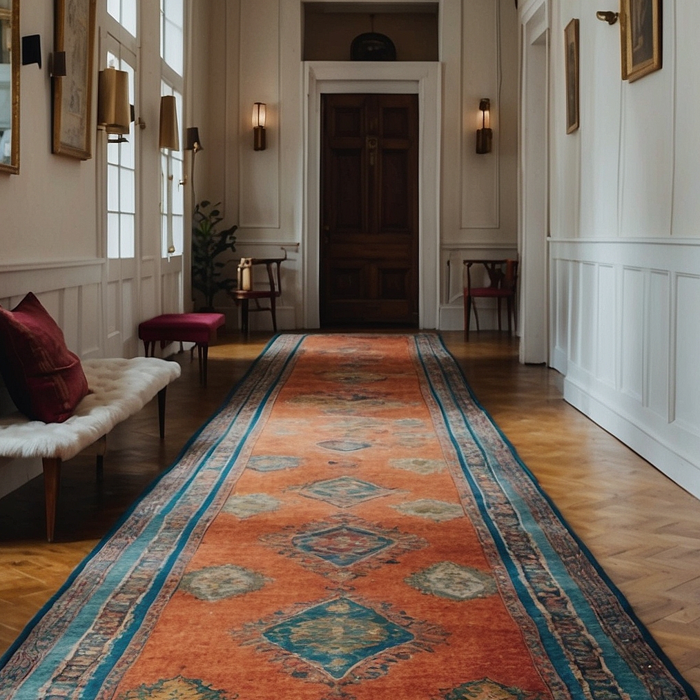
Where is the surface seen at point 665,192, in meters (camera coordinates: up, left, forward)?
(0.74, -1.49, 4.94)

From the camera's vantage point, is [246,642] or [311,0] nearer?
[246,642]

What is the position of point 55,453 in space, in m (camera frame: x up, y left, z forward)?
(-0.35, 1.01, 3.65)

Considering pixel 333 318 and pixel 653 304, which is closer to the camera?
pixel 653 304

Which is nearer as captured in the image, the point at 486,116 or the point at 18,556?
the point at 18,556

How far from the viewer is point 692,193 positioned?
4.51 meters

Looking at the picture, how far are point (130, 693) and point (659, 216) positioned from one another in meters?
3.61

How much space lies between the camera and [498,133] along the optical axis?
11662 mm

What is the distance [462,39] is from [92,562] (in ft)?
30.7

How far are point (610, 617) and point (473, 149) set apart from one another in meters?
9.37

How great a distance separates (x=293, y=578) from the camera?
320 cm

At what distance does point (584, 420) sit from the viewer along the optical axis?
629 centimetres

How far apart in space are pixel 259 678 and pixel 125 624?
21.2 inches

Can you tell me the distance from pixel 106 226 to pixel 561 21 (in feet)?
11.9

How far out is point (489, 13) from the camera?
454 inches

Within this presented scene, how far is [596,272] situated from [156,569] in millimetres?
4006

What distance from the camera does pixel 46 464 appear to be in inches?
147

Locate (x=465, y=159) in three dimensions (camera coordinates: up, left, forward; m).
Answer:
(2.12, -1.29, 11.71)

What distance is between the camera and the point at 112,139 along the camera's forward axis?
6710 millimetres

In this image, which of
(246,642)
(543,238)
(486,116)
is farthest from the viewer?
(486,116)

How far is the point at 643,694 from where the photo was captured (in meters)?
2.35

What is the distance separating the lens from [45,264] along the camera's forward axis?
17.1 ft

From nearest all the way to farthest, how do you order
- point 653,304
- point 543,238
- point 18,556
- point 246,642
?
point 246,642
point 18,556
point 653,304
point 543,238
